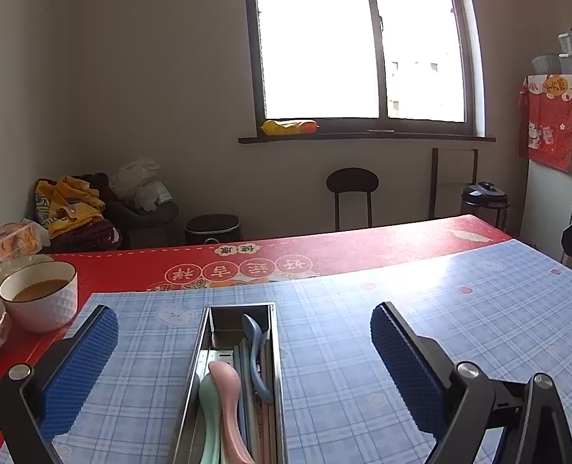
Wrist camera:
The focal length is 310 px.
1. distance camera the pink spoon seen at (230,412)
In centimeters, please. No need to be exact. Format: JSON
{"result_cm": 27}
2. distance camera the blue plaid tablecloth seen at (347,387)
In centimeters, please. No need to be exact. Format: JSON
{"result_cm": 32}
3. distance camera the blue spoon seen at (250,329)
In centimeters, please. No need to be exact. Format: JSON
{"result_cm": 38}
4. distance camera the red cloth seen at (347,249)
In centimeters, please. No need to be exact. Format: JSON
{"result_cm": 68}
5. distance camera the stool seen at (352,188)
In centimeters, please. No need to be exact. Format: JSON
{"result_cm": 142}
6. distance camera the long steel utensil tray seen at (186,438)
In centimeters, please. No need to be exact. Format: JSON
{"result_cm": 23}
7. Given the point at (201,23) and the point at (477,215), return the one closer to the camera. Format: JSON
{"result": "point at (201,23)"}
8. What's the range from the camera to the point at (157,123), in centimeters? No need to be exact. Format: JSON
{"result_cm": 124}
